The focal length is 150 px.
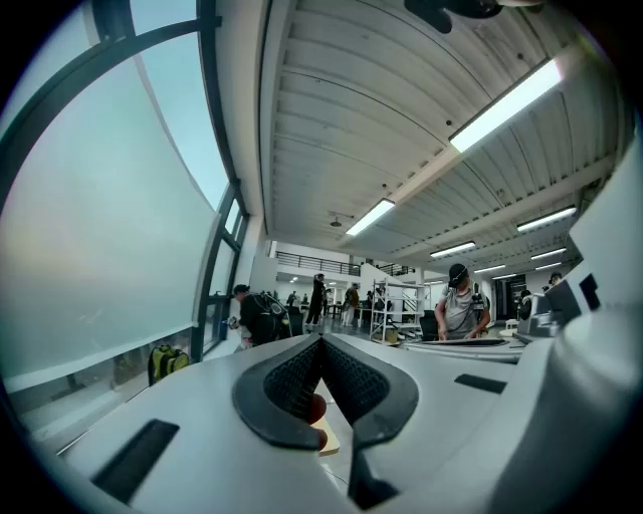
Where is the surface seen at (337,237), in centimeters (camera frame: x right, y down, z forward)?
(43.5, -63.2, 389.6)

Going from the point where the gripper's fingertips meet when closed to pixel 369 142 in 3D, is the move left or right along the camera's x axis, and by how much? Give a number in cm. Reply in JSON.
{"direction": "right", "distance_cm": 51.5}

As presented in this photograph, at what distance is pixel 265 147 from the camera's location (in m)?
1.35

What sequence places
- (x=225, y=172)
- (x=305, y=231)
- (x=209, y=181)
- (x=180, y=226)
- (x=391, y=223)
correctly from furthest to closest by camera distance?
(x=305, y=231)
(x=391, y=223)
(x=225, y=172)
(x=209, y=181)
(x=180, y=226)

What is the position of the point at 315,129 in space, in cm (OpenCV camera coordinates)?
(-4.4, -137.3, 127.4)

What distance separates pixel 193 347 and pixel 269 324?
34.66 inches

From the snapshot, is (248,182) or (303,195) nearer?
(248,182)

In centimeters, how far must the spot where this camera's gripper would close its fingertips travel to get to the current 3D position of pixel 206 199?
165.7

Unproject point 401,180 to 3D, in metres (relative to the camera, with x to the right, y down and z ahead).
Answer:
(1.102, -1.112, 1.781)

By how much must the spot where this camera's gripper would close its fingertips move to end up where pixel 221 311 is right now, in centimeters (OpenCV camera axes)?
(-153.5, 72.2, 194.4)

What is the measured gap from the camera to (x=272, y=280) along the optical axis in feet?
8.08

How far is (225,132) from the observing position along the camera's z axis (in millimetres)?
1045

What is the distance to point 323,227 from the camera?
3.44 m

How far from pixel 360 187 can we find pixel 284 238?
2402 millimetres

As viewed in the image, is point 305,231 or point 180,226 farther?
point 305,231

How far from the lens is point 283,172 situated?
193.0 cm

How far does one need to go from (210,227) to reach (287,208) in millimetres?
1658

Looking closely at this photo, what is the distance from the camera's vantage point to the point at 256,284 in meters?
2.37

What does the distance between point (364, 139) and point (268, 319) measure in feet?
7.56

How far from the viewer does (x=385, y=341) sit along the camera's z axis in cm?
355.2

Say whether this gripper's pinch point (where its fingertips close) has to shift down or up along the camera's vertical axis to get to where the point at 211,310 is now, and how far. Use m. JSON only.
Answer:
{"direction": "down", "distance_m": 0.631}

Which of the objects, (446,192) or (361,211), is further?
(361,211)

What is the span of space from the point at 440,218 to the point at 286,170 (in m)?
2.84

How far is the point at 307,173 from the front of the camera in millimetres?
1916

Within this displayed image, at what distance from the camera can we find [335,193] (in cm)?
226.1

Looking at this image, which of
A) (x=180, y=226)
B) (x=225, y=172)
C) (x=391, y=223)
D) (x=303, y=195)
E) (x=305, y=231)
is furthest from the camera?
(x=305, y=231)

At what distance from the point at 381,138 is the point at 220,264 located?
2428mm
